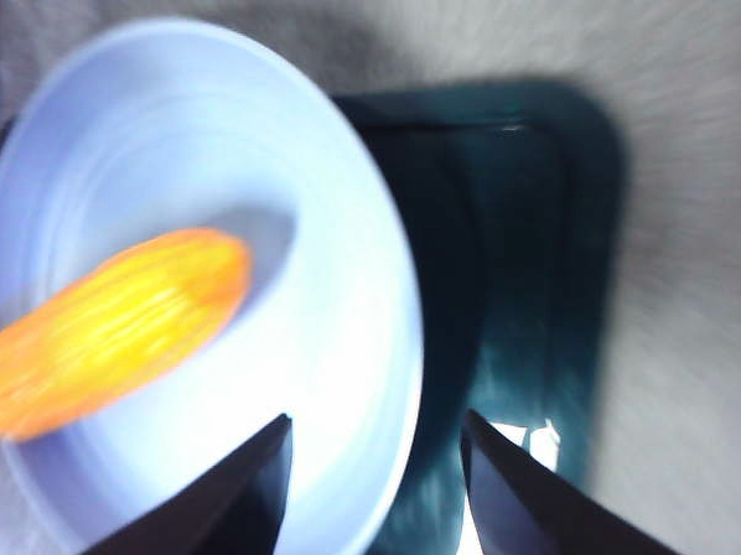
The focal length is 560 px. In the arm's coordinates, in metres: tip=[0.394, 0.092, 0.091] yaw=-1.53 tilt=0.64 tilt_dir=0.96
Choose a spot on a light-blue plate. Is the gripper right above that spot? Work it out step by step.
Light-blue plate: pixel (330, 248)
Spot straight below the gripper: (470, 392)
Gap right in the picture ≈ -0.045 m
Gap up in the picture ≈ 0.045 m
Picture right, in the arm's axes = (cos(yaw), sin(yaw)) = (cos(-1.53), sin(-1.53)) = (0.041, -0.999)
Picture up, in the arm's axes = (-sin(yaw), cos(yaw)) = (0.999, 0.041)
Move = gap right × picture right + gap up × picture up = -0.045 × (0.041, -0.999) + 0.045 × (0.999, 0.041) = (0.043, 0.047) m
Goal = tip + move = (0.394, 0.092) + (0.043, 0.047) = (0.437, 0.139) m
Distance to move = √(0.043² + 0.047²) = 0.064 m
Lined up (within 0.02 m)? 0.064 ≥ 0.02, so no
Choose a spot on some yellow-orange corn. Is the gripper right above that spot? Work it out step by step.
Yellow-orange corn: pixel (107, 327)
Spot straight below the gripper: (470, 392)
Gap right in the picture ≈ -0.102 m
Gap up in the picture ≈ 0.018 m
Picture right, in the arm's axes = (cos(yaw), sin(yaw)) = (cos(-1.53), sin(-1.53)) = (0.041, -0.999)
Picture up, in the arm's axes = (-sin(yaw), cos(yaw)) = (0.999, 0.041)
Move = gap right × picture right + gap up × picture up = -0.102 × (0.041, -0.999) + 0.018 × (0.999, 0.041) = (0.014, 0.103) m
Goal = tip + move = (0.394, 0.092) + (0.014, 0.103) = (0.408, 0.195) m
Distance to move = √(0.014² + 0.103²) = 0.104 m
Lined up (within 0.02 m)? 0.104 ≥ 0.02, so no
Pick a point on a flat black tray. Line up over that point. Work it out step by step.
Flat black tray: pixel (514, 248)
Spot straight below the gripper: (470, 392)
Gap right in the picture ≈ 0.014 m
Gap up in the picture ≈ 0.044 m
Picture right, in the arm's axes = (cos(yaw), sin(yaw)) = (cos(-1.53), sin(-1.53)) = (0.041, -0.999)
Picture up, in the arm's axes = (-sin(yaw), cos(yaw)) = (0.999, 0.041)
Move = gap right × picture right + gap up × picture up = 0.014 × (0.041, -0.999) + 0.044 × (0.999, 0.041) = (0.045, -0.012) m
Goal = tip + move = (0.394, 0.092) + (0.045, -0.012) = (0.439, 0.080) m
Distance to move = √(0.045² + (-0.012)²) = 0.047 m
Lined up already (within 0.02 m)? 0.047 ≥ 0.02, so no
